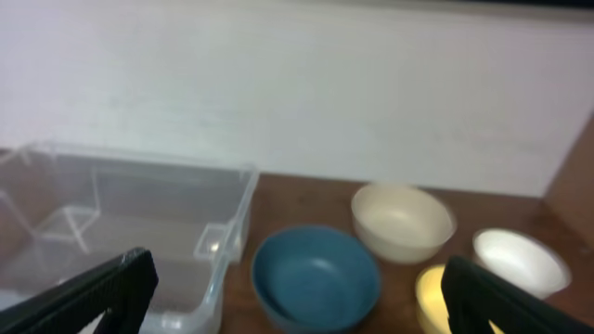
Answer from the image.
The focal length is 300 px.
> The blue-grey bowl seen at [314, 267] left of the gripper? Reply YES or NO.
NO
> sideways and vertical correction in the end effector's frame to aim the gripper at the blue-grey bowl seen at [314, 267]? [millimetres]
29 mm to the right, 269 mm down
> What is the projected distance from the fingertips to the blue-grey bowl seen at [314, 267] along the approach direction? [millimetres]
290 mm
